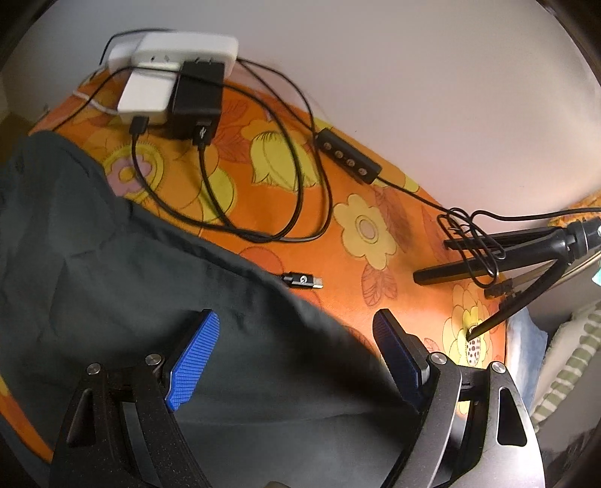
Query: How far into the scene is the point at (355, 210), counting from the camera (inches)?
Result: The point at (355, 210) appears at a camera distance of 7.5in.
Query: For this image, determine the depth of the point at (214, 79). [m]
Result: From the lens, the point at (214, 79) is about 0.137m away.
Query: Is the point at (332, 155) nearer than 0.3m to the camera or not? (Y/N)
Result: Y
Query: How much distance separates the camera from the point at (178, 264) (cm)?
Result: The estimated depth of the point at (178, 264) from the camera is 11.7cm.
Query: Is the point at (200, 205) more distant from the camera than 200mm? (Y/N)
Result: N
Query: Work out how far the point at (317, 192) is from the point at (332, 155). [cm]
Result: In the real scene, the point at (317, 192) and the point at (332, 155) are separated by 5.2cm, point to point.
